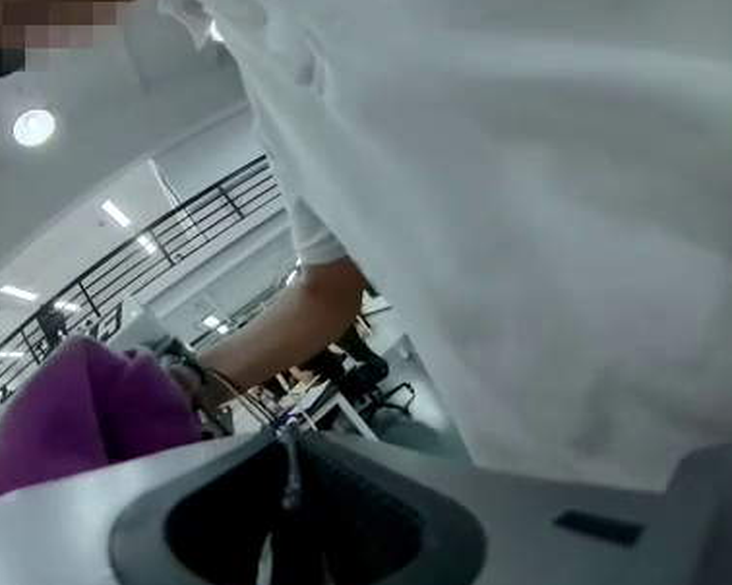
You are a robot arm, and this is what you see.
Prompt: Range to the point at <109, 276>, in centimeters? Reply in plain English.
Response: Relative to the camera, the point at <109, 276> sits at a depth of 332.3 centimeters.

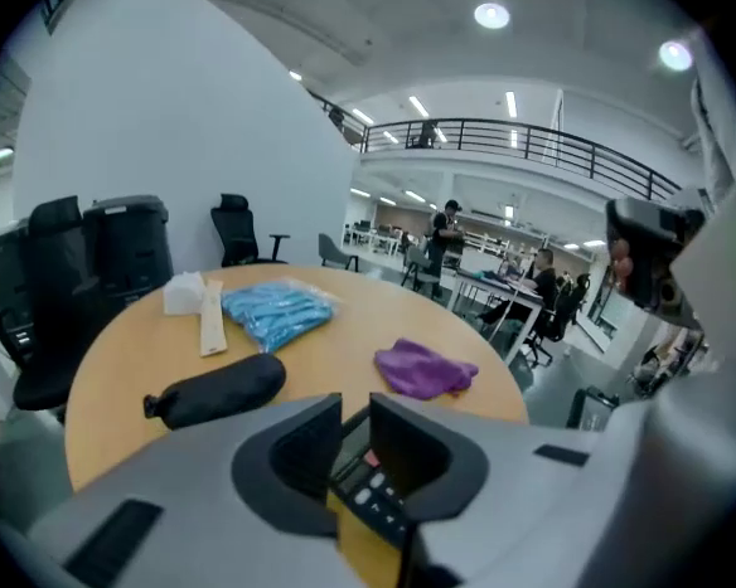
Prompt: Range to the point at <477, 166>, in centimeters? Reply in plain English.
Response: Relative to the camera, the point at <477, 166> sits at a depth of 294.4 centimeters.

